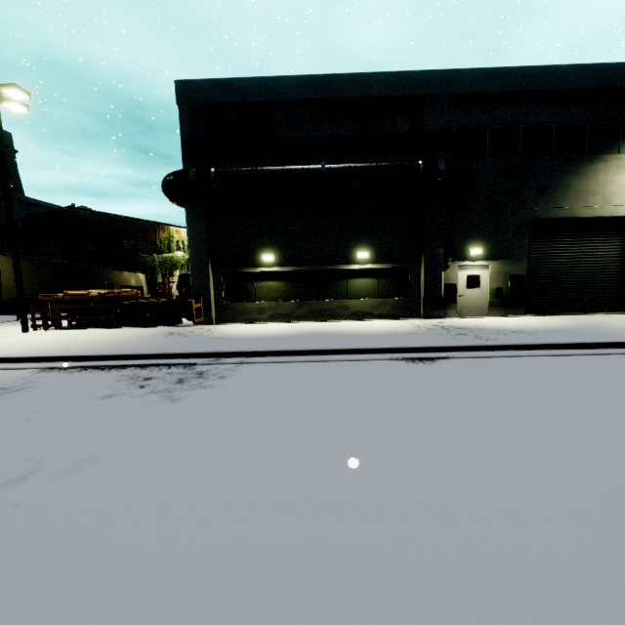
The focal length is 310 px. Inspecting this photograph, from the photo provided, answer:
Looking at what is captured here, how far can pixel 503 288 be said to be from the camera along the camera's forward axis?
1495cm

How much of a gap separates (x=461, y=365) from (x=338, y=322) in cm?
665

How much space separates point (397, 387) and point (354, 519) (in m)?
3.71

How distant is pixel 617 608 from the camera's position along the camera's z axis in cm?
210

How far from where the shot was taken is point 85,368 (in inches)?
336

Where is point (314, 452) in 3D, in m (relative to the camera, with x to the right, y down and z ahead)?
(0.03, 1.83, 4.08)

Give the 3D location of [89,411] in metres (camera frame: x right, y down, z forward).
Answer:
(-4.02, 1.79, 5.63)

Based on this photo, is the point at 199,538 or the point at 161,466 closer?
the point at 199,538

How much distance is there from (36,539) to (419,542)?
3.40 m

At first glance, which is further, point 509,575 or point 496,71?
point 496,71

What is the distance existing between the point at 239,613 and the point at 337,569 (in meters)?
0.76

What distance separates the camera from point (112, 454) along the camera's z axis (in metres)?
4.17

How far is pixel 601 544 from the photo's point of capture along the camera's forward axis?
102 inches

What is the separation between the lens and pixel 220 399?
236 inches

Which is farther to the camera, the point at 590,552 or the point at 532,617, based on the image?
the point at 590,552

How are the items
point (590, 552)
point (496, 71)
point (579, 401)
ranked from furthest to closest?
point (496, 71), point (579, 401), point (590, 552)

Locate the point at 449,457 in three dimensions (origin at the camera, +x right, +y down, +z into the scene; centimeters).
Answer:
(171, 180, 389)

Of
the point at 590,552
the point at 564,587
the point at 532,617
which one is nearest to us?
the point at 532,617

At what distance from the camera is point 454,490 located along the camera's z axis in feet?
10.8

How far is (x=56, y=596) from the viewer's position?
231 cm

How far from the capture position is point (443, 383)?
654 cm

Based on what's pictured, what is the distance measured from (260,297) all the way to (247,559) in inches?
519

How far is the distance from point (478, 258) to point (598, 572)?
14.4 m
